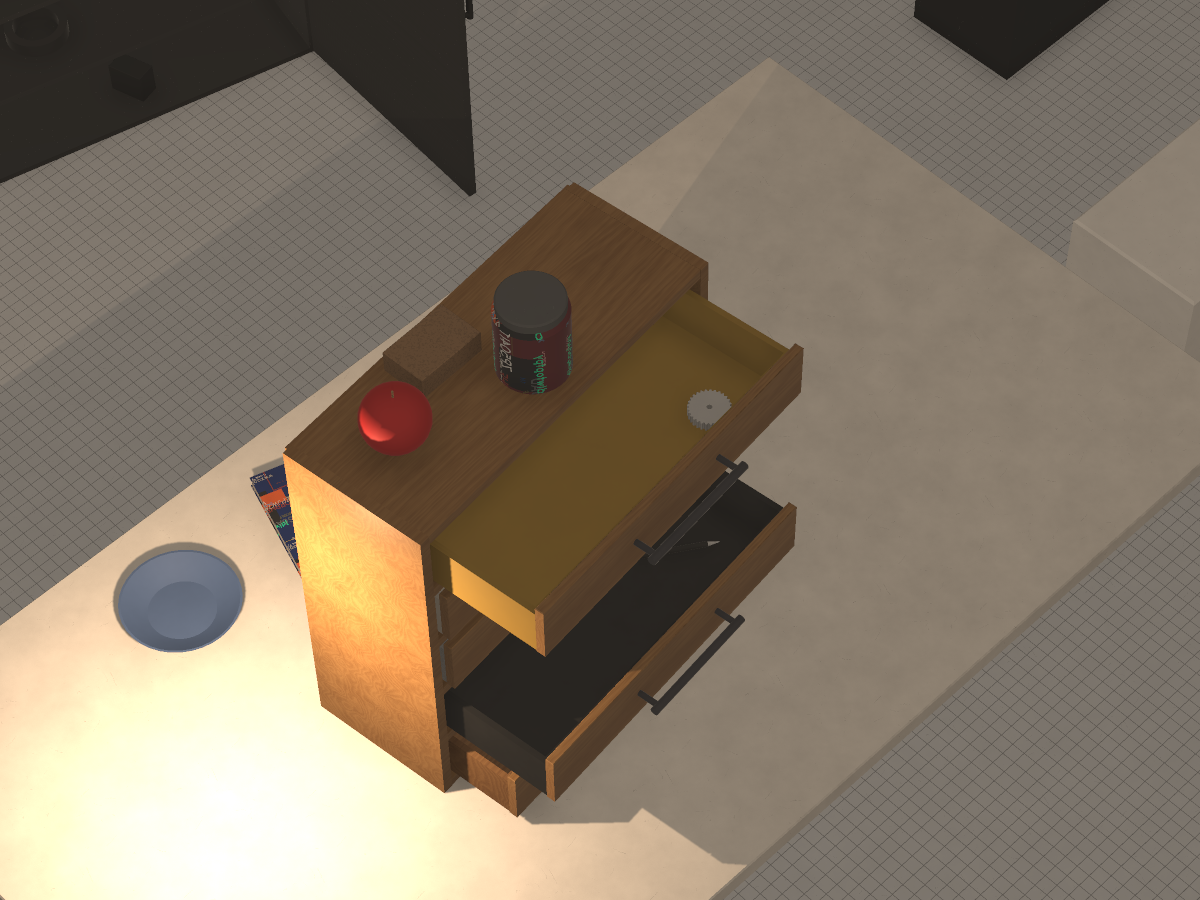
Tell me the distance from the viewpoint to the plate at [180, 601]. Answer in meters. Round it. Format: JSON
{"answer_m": 4.0}

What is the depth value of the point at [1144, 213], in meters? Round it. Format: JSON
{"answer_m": 4.8}

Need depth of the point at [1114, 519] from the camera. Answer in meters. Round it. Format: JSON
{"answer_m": 4.1}

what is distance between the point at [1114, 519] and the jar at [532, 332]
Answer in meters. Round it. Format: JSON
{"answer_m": 1.0}

